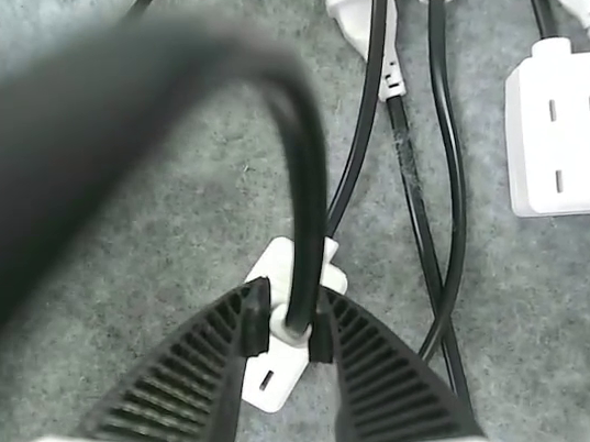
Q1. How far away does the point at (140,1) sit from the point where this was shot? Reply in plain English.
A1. The camera is 0.207 m from the point at (140,1).

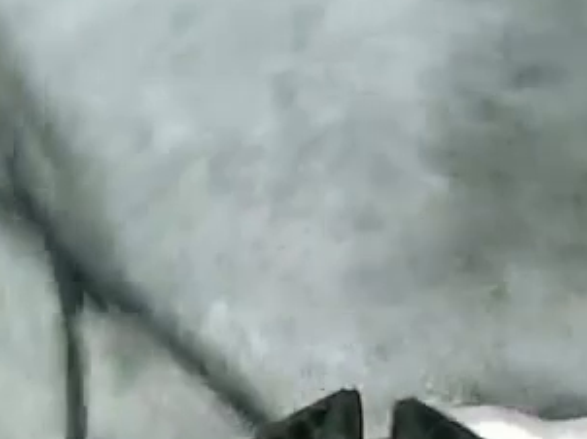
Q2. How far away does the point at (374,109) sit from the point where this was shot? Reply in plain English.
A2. The camera is 0.142 m from the point at (374,109).

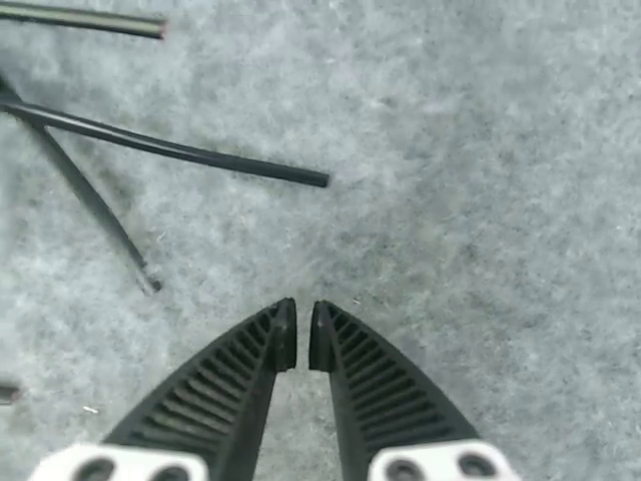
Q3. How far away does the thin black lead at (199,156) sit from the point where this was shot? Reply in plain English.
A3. The camera is 0.144 m from the thin black lead at (199,156).

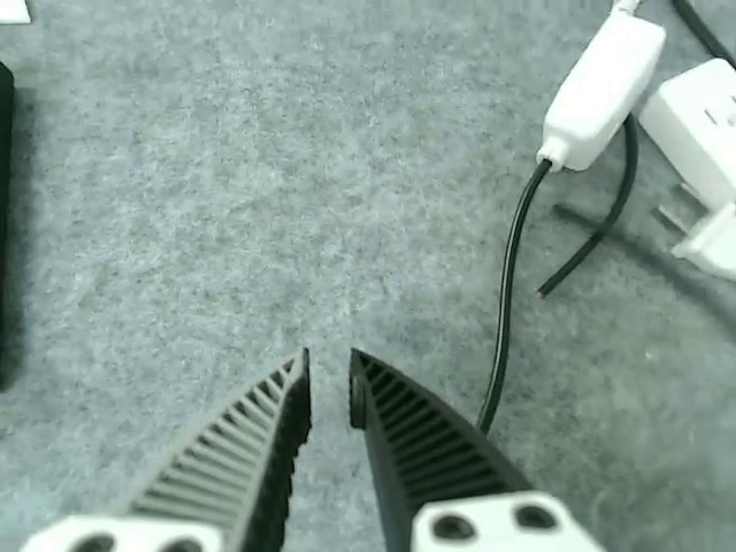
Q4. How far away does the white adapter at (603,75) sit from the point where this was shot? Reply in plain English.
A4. The camera is 0.168 m from the white adapter at (603,75).

